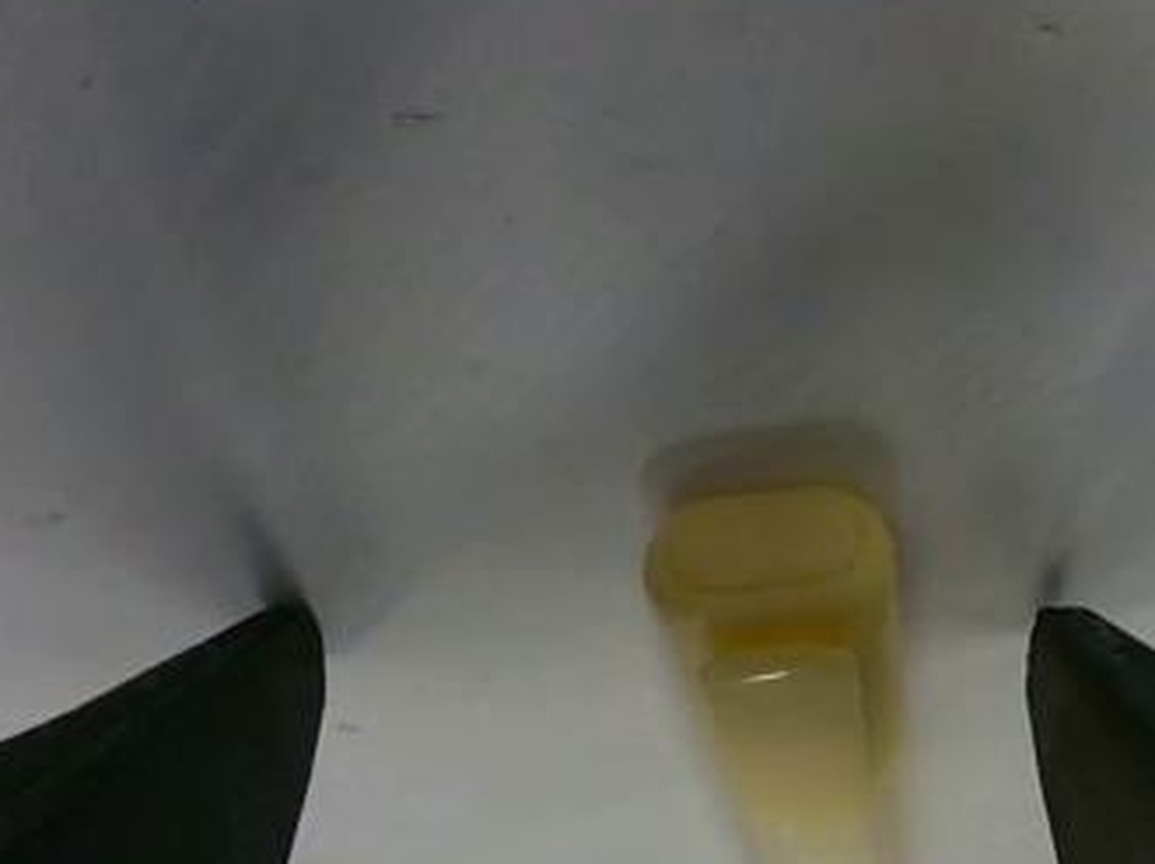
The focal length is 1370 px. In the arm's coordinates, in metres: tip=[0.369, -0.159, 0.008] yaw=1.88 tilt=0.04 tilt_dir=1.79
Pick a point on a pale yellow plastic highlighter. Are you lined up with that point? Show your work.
Pale yellow plastic highlighter: pixel (771, 589)
Where the gripper would land: (670, 615)
Offset right in the image ≈ 0.010 m
Offset up in the image ≈ 0.023 m
Image right, in the arm's axes = (cos(yaw), sin(yaw)) = (cos(1.88), sin(1.88)) = (-0.304, 0.953)
Image up, in the arm's axes = (-sin(yaw), cos(yaw)) = (-0.953, -0.304)
Move = offset right × image right + offset up × image up = 0.010 × (-0.304, 0.953) + 0.023 × (-0.953, -0.304) = (-0.025, 0.003) m
Goal = tip + move = (0.369, -0.159) + (-0.025, 0.003) = (0.344, -0.156) m
Distance to move = √((-0.025)² + 0.003²) = 0.025 m
Lined up (within 0.02 m)? 0.025 ≥ 0.02, so no
